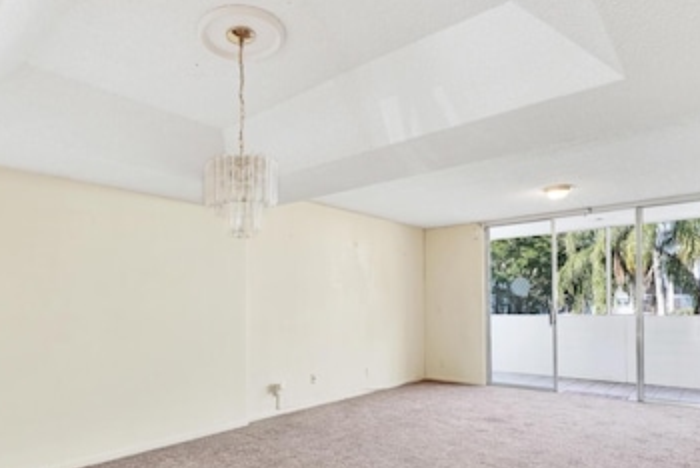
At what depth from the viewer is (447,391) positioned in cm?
648

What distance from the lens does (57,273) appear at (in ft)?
11.0

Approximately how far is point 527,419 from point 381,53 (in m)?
3.87

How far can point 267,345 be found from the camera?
5.02m

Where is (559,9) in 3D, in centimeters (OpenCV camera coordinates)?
(73, -79, 207)

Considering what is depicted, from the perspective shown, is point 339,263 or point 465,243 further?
point 465,243

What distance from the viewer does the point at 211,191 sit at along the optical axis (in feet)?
7.88

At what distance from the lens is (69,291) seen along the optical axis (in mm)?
3388

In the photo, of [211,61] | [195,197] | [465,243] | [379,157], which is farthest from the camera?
[465,243]

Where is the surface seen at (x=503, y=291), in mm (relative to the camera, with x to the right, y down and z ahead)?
(2114, 860, 7539)

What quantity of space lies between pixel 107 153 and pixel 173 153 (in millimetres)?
431

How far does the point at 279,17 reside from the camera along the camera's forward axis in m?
2.32

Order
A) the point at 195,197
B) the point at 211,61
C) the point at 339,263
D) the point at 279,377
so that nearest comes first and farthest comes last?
the point at 211,61 → the point at 195,197 → the point at 279,377 → the point at 339,263

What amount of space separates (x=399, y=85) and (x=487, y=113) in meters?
0.48

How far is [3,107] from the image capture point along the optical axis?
8.28ft

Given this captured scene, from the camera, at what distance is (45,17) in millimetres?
2048

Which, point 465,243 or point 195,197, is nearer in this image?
point 195,197

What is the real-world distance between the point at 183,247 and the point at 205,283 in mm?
378

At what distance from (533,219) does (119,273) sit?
520 cm

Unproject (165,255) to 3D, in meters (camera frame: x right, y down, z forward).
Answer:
(-1.53, 0.18, 4.08)

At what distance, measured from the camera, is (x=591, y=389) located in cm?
687

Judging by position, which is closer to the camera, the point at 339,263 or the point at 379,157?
the point at 379,157

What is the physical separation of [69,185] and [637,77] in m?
3.36
